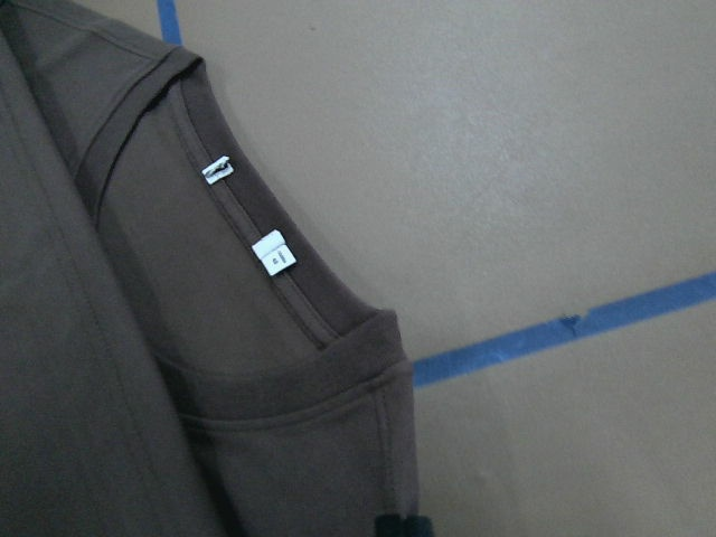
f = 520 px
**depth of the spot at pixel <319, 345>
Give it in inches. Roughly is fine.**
8

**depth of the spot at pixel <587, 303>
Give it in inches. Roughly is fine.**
8

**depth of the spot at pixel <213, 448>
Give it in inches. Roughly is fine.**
8

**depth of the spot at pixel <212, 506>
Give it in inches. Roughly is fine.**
8

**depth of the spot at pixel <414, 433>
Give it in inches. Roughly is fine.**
7

